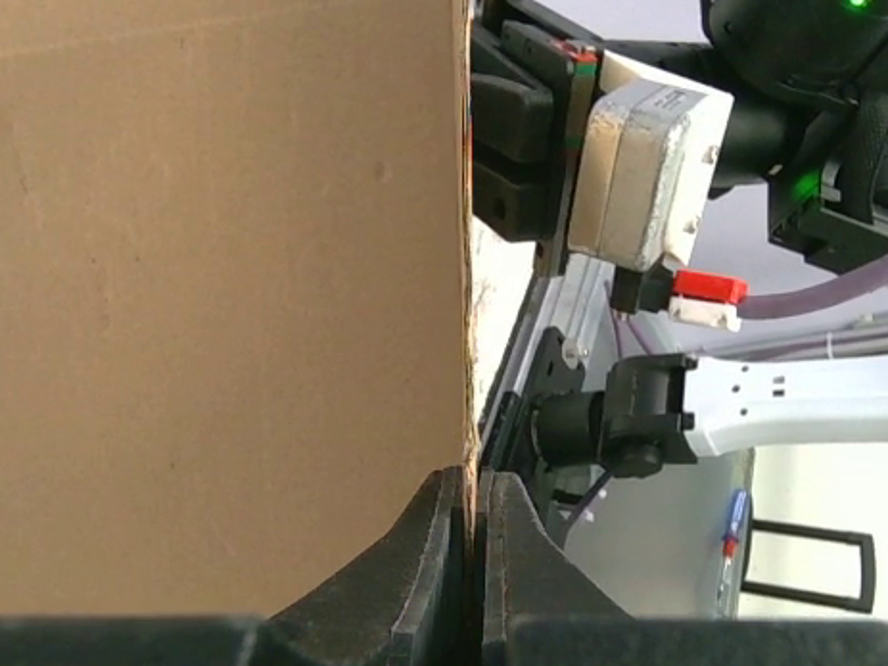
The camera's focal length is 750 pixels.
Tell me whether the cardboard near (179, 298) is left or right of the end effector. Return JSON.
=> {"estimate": "left"}
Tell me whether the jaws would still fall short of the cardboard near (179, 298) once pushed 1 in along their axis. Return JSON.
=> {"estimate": true}
